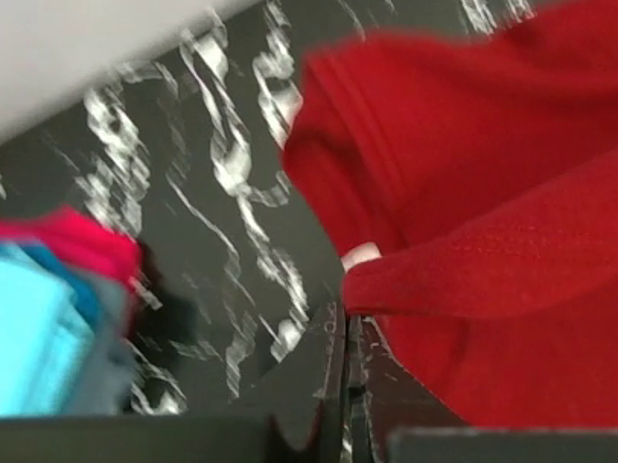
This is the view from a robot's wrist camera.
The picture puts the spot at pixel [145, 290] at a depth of 34.7 cm.
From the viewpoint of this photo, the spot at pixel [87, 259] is 33.5 cm away.
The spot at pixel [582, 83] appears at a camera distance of 27.1 cm.
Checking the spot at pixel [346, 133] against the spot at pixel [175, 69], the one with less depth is the spot at pixel [346, 133].
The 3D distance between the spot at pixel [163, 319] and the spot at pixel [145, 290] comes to 2.1 cm.
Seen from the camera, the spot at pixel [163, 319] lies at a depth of 34.0 cm.
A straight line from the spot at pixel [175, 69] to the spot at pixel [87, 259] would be 12.6 cm long.
